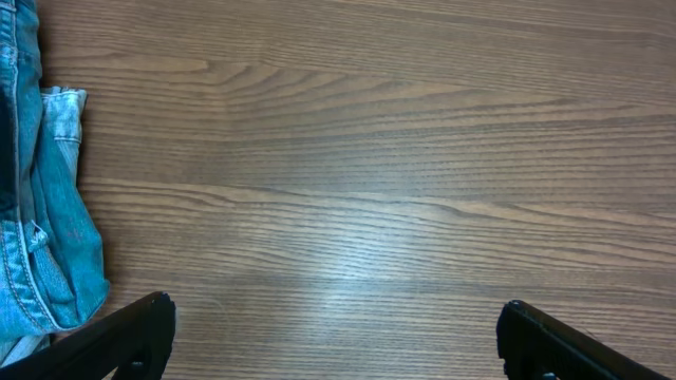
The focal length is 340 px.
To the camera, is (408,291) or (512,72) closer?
(408,291)

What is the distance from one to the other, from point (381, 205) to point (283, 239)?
0.290 feet

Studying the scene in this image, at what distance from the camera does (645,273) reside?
1.011ft

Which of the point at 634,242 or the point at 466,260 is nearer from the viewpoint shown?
the point at 466,260

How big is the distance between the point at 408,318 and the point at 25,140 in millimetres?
298

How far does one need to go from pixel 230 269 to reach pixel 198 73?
0.18 meters

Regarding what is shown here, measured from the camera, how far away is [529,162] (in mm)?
329

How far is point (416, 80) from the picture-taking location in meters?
0.34

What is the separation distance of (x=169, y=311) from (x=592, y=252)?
35.0cm

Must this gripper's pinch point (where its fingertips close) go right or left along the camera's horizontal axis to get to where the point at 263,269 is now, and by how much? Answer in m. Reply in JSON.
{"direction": "left", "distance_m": 0.059}

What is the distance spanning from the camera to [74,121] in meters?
0.26

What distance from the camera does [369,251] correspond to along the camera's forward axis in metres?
0.28

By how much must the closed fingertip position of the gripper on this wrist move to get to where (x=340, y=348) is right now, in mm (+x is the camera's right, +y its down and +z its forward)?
(2, 86, 164)

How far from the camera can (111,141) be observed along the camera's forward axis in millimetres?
286

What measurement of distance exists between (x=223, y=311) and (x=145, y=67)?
0.23 metres

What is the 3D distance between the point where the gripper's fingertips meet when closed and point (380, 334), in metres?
0.19

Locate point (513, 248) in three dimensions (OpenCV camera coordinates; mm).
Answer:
(154, 51, 301)

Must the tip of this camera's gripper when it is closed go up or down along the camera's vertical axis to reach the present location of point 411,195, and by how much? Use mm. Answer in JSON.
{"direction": "up", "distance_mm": 29}

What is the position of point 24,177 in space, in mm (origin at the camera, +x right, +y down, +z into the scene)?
(-204, -8, 220)

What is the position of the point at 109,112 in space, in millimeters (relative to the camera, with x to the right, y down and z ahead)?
(-199, -68, 294)

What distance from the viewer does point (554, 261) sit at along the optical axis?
30.1cm

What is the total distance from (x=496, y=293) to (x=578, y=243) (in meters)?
0.10

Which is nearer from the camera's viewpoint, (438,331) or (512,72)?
(438,331)

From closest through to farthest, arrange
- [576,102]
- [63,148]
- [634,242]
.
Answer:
1. [63,148]
2. [634,242]
3. [576,102]

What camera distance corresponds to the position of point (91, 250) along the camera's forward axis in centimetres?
22.4

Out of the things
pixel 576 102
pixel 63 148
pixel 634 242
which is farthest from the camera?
pixel 576 102

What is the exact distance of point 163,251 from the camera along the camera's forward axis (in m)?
0.27
